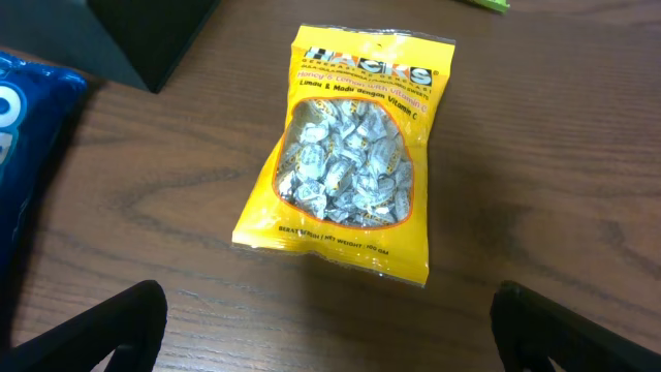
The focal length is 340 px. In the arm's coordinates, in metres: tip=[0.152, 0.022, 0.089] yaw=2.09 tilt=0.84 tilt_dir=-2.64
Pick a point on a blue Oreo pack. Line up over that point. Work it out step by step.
Blue Oreo pack: at (42, 89)
Going straight down, the gripper lands at: (323, 319)
Gap right in the picture ≈ -0.176 m
Gap up in the picture ≈ 0.128 m
Picture right, in the arm's axes = (cos(yaw), sin(yaw)) = (cos(2.09), sin(2.09)) = (-0.496, 0.868)
Picture up, in the arm's axes = (-sin(yaw), cos(yaw)) = (-0.868, -0.496)
Move = gap right × picture right + gap up × picture up = -0.176 × (-0.496, 0.868) + 0.128 × (-0.868, -0.496) = (-0.024, -0.216) m
New position = tip + move = (0.152, 0.022) + (-0.024, -0.216) = (0.128, -0.194) m
Length of the move = √((-0.024)² + (-0.216)²) = 0.217 m
Lined up to begin with (within 0.02 m)? 0.217 ≥ 0.02, so no
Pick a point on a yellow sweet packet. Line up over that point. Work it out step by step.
Yellow sweet packet: at (336, 206)
Going straight down, the gripper lands at: (323, 319)
Gap right in the picture ≈ 0.006 m
Gap up in the picture ≈ 0.057 m
Picture right, in the arm's axes = (cos(yaw), sin(yaw)) = (cos(2.09), sin(2.09)) = (-0.496, 0.868)
Picture up, in the arm's axes = (-sin(yaw), cos(yaw)) = (-0.868, -0.496)
Move = gap right × picture right + gap up × picture up = 0.006 × (-0.496, 0.868) + 0.057 × (-0.868, -0.496) = (-0.052, -0.023) m
New position = tip + move = (0.152, 0.022) + (-0.052, -0.023) = (0.100, -0.001) m
Length of the move = √((-0.052)² + (-0.023)²) = 0.057 m
Lined up to begin with (within 0.02 m)? 0.057 ≥ 0.02, so no
